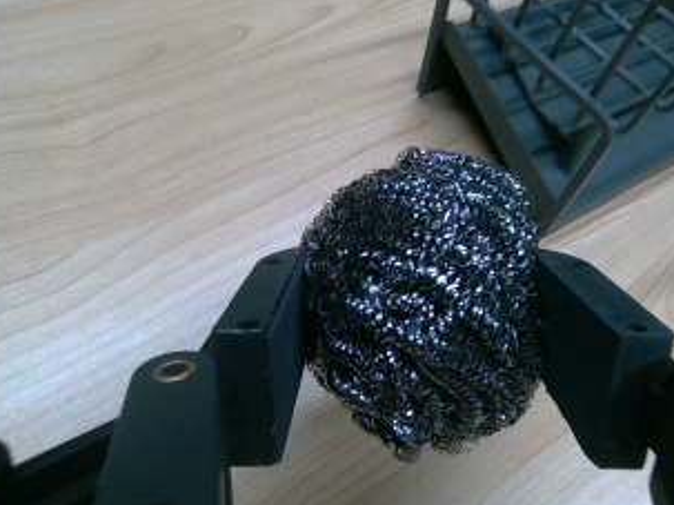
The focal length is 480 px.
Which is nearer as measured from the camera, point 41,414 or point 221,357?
point 221,357

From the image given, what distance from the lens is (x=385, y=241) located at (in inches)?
3.50

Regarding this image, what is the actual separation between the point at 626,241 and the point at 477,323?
155 millimetres

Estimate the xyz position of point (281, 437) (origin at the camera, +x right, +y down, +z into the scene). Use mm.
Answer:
(-9, 32, 83)

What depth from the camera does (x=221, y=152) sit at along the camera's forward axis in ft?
0.670

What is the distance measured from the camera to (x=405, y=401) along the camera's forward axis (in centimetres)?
8.5

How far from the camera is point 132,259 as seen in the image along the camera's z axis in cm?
17.6

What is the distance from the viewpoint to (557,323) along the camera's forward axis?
8.5 cm

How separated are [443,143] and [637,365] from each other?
0.164 metres

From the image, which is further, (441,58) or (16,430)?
(441,58)

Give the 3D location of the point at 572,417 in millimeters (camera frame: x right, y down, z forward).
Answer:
(42, 29, 82)

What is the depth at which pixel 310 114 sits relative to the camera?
0.723 feet

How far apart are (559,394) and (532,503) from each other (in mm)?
81

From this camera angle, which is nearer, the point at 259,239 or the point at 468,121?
the point at 259,239

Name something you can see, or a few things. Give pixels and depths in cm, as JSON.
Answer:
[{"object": "counter", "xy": [65, 159], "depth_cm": 19.6}]

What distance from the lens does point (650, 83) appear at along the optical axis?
19.4 centimetres

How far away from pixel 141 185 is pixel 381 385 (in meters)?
0.145

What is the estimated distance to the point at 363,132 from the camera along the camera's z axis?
0.713 feet
